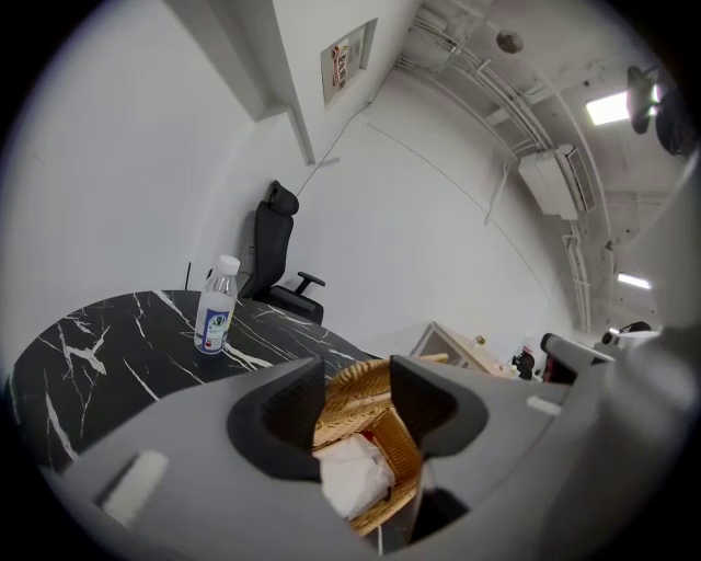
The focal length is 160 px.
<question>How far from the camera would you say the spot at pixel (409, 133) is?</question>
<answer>approx. 1.203 meters</answer>
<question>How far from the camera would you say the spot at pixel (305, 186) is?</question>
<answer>approx. 1.249 meters</answer>
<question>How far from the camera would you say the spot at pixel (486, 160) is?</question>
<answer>approx. 1.301 meters</answer>
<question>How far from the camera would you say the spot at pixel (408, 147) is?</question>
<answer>approx. 1.239 meters</answer>
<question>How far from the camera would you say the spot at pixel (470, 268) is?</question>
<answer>approx. 1.562 meters</answer>
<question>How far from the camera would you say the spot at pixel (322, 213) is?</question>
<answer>approx. 1.317 meters</answer>
